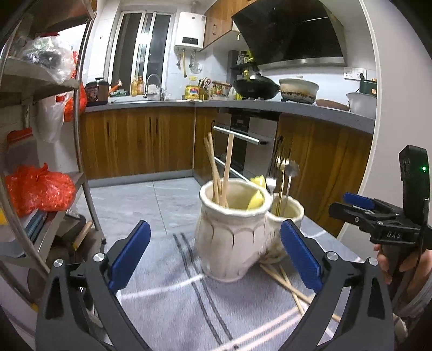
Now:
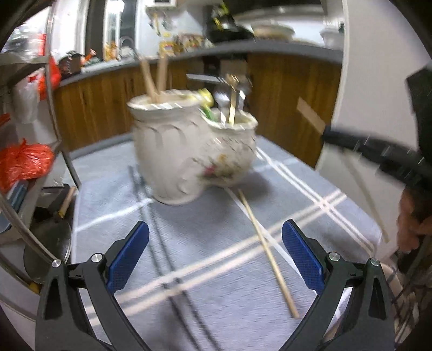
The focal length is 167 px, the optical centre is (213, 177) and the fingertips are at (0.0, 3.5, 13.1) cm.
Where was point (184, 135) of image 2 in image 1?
[254, 235]
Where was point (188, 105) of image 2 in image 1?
[264, 213]
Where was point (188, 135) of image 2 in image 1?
[257, 235]
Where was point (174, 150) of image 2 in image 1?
[245, 248]
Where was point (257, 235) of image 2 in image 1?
[296, 306]
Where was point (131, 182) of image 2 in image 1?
[179, 256]
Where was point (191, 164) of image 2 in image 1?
[253, 256]
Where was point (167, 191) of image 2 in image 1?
[226, 275]
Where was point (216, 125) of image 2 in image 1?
[275, 219]
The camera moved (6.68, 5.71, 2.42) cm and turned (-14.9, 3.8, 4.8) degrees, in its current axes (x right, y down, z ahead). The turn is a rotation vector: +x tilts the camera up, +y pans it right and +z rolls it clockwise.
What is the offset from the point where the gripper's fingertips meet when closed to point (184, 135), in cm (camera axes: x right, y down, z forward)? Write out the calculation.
In image 1: (254, 235)
Lens distortion: too large to triangulate
Depth by eye ≈ 16.2 cm
Right of the camera ≈ -3.0 cm
Down from the camera ≈ -4.2 cm
From the fingertips = (right, down, depth) - fingertips = (-3.0, -4.2, 16.2) - (0.0, 3.5, 13.1) = (-3.0, -7.7, 3.1) cm
Is that point where the fingertips would close? no
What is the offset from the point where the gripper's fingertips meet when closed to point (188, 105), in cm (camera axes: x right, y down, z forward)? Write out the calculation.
In image 1: (264, 213)
Lens distortion: too large to triangulate
Depth by eye ≈ 14.9 cm
Right of the camera ≈ -2.4 cm
Down from the camera ≈ -6.9 cm
From the fingertips = (right, down, depth) - fingertips = (-2.4, -6.9, 14.9) - (0.0, 3.5, 13.1) = (-2.4, -10.4, 1.8) cm
Is that point where the fingertips would close? no
